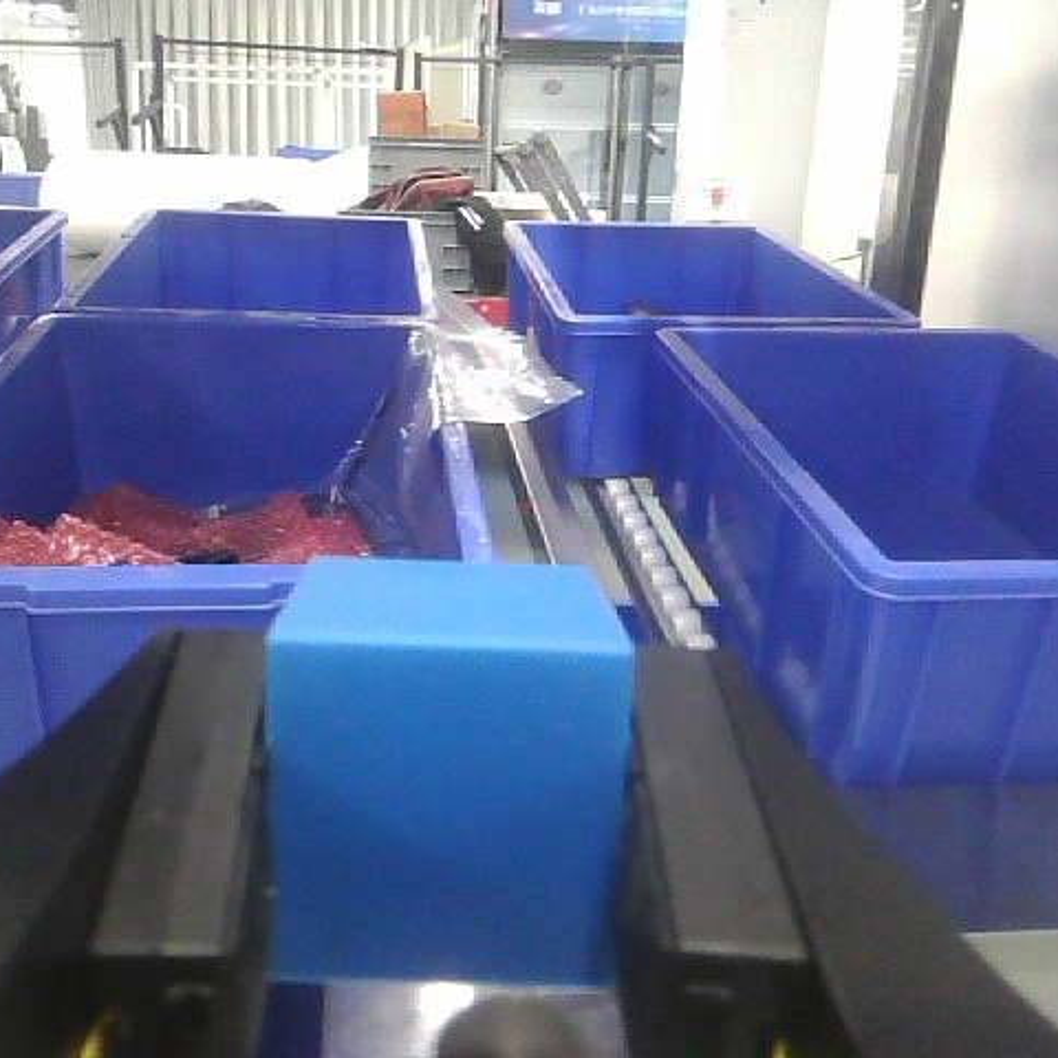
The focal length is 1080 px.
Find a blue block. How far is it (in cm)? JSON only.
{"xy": [450, 792], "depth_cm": 10.0}
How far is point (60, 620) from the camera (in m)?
0.552
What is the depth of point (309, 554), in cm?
75.6
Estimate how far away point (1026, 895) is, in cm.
53.6
